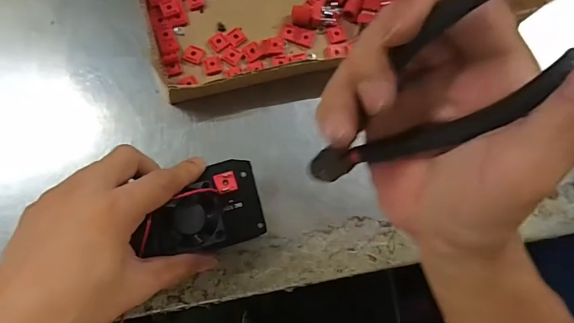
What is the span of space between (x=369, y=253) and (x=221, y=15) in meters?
0.217

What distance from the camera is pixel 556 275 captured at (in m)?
0.953

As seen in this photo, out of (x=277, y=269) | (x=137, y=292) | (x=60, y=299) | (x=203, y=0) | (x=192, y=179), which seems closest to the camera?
(x=60, y=299)

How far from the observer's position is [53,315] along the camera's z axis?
0.567 ft

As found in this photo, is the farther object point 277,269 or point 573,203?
point 573,203

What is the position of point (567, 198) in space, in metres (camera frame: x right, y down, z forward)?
(0.210, 0.029, 0.344)

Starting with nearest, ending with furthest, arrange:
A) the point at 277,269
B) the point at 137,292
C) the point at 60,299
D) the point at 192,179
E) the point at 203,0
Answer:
the point at 60,299 → the point at 137,292 → the point at 192,179 → the point at 277,269 → the point at 203,0

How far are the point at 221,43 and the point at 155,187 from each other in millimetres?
141

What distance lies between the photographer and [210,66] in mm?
306

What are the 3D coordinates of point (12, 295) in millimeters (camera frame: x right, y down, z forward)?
(-134, 65, 174)

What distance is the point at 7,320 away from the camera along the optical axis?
16.9 cm

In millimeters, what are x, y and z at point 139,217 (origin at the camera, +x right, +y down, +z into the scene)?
(-83, 31, 212)

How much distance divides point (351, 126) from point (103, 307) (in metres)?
0.152

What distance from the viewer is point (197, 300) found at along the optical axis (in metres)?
0.274

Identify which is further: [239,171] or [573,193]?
[573,193]

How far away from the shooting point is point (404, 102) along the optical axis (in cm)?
20.4

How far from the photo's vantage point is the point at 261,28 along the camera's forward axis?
0.323 metres

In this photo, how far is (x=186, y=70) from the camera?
0.998 feet

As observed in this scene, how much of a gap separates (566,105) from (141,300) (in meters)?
0.202

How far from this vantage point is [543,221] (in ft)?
1.106

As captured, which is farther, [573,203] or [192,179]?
[573,203]

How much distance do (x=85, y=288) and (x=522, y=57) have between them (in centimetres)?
21.0

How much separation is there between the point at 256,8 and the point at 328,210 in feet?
0.559
